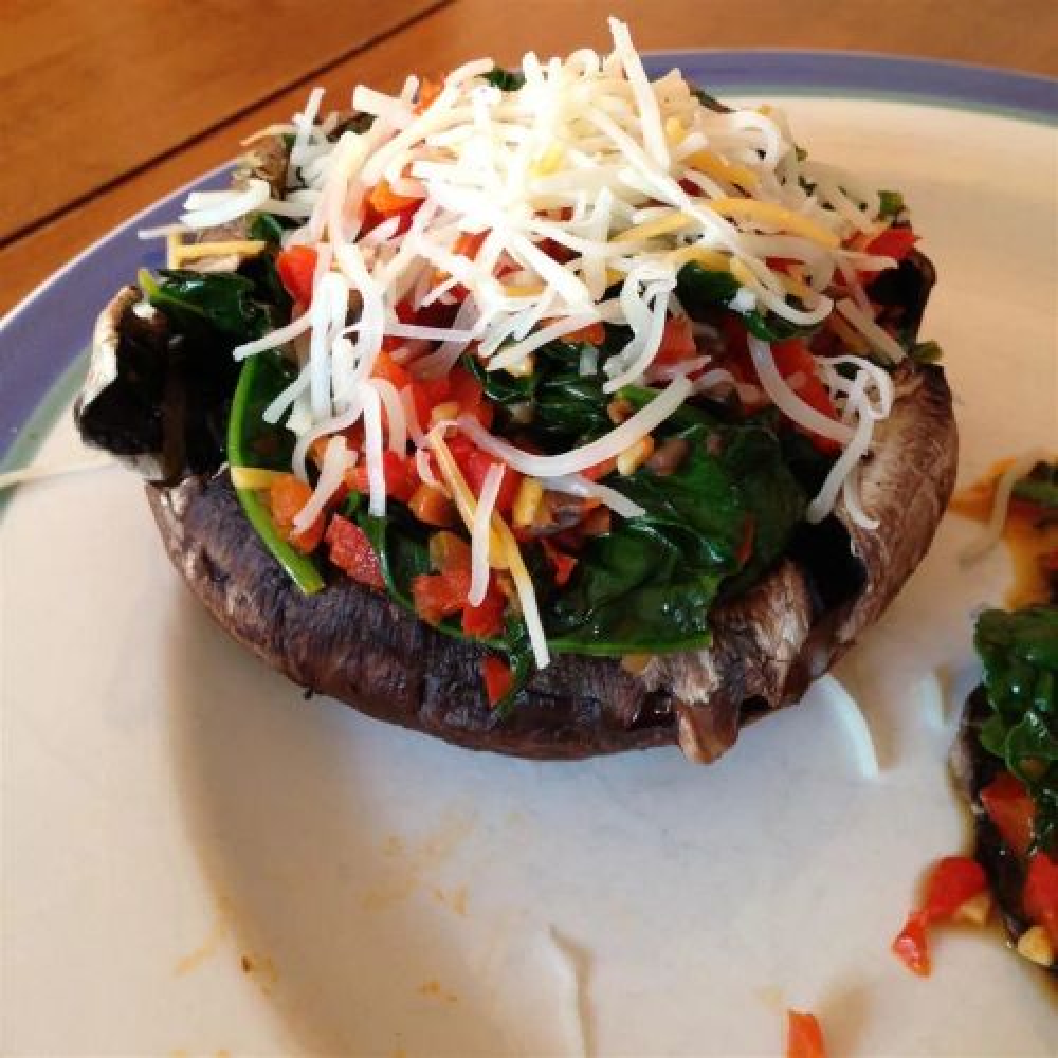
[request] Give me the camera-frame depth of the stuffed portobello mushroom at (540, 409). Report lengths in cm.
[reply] 20.8
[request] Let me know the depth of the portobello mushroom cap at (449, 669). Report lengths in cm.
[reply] 20.8
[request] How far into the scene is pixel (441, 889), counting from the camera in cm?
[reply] 21.2
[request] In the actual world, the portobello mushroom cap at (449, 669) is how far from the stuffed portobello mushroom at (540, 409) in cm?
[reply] 3.2
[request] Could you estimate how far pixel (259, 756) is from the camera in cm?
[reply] 22.2
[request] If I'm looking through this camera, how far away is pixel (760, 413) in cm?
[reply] 21.0
